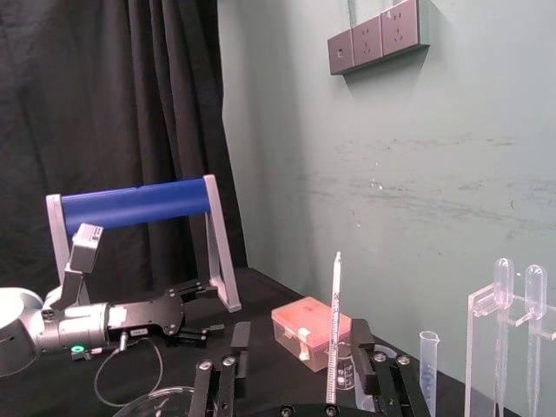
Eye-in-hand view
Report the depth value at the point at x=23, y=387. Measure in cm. 53.0
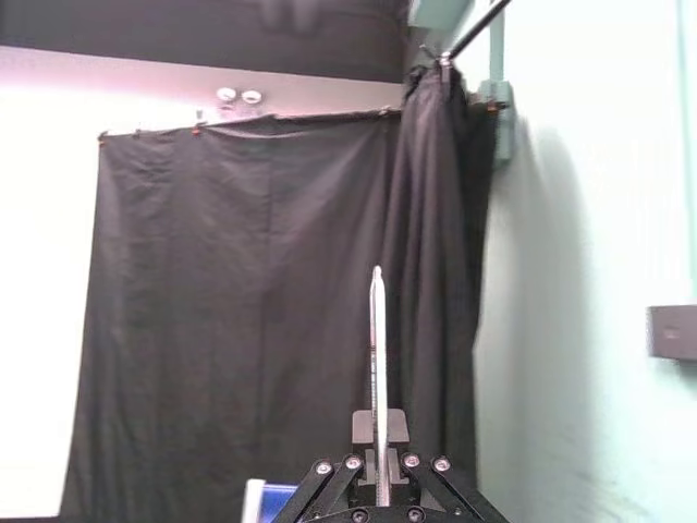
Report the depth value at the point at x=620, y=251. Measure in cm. 85.5
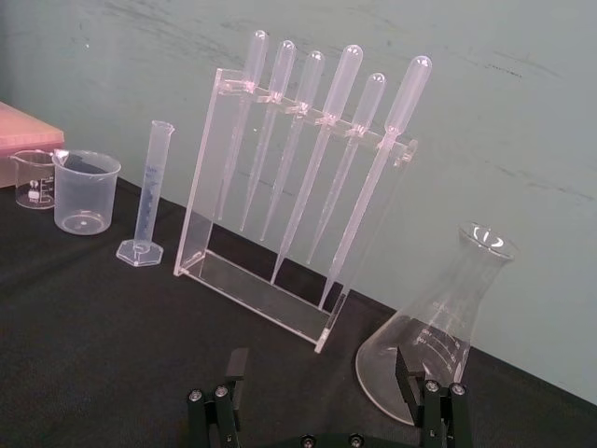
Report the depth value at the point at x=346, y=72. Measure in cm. 24.9
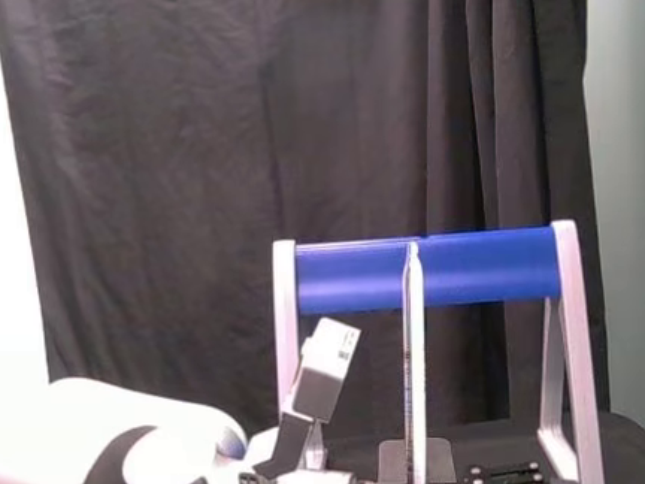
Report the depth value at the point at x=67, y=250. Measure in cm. 151.2
